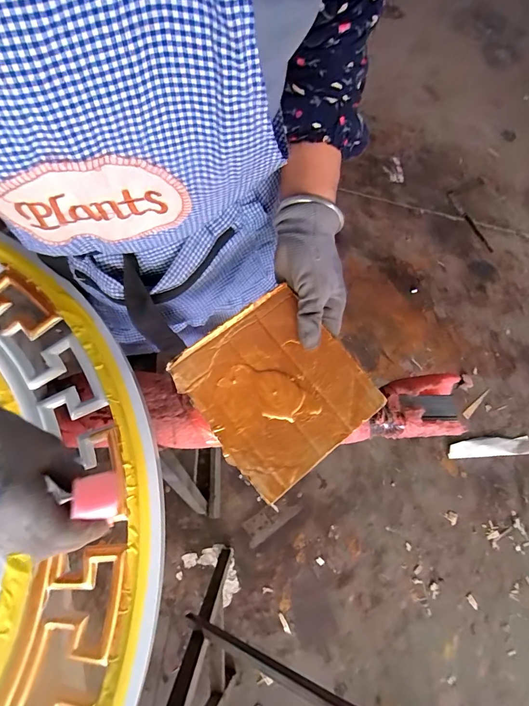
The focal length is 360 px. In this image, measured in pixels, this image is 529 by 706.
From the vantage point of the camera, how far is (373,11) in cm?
31.4

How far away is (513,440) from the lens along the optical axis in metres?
1.347

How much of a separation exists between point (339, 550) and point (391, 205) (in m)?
1.410

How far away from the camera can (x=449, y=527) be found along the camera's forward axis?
1235 millimetres

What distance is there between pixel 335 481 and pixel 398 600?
417mm

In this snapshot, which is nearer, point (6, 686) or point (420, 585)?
point (6, 686)

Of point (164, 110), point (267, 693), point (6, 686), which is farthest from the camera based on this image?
point (267, 693)

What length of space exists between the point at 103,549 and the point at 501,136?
2424mm

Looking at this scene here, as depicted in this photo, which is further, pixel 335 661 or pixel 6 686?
pixel 335 661

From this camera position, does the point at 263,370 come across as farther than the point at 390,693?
No

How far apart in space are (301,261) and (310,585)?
114.2 cm

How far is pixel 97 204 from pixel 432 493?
4.475 ft

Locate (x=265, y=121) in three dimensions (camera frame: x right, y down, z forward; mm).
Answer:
(0, -134, 207)

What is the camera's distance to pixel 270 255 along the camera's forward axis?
47.2cm

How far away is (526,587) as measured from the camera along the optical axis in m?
1.247

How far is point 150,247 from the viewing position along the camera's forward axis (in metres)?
0.360

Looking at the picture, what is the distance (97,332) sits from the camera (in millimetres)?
401

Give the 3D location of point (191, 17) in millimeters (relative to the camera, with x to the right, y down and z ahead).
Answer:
(-33, -152, 161)

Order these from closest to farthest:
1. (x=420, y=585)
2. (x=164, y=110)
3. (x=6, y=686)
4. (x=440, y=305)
1. (x=164, y=110)
2. (x=6, y=686)
3. (x=420, y=585)
4. (x=440, y=305)

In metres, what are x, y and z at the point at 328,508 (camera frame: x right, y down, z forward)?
(0.216, 0.521, 1.196)

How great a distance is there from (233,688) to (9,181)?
1.365 meters

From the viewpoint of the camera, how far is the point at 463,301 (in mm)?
1448

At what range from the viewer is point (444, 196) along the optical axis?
165.4 cm
